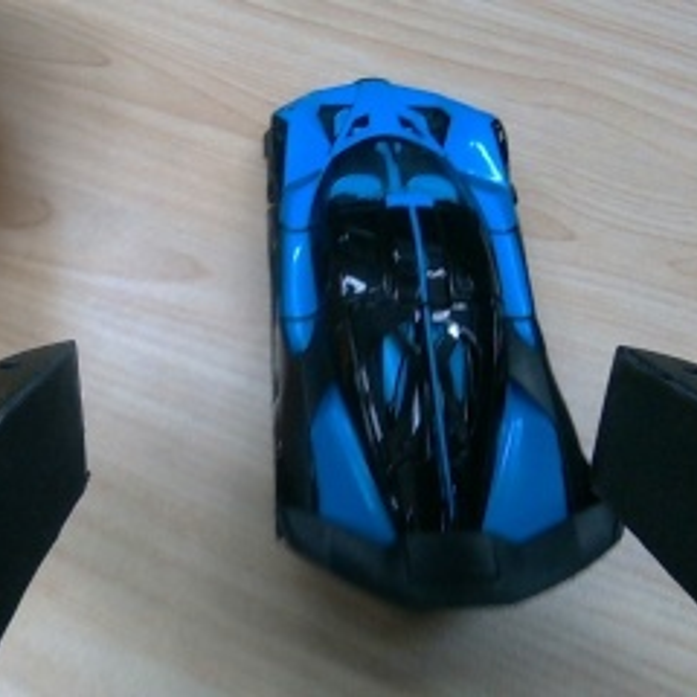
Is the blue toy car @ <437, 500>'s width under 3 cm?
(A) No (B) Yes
(A)
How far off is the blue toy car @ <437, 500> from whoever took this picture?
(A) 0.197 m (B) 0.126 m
(B)
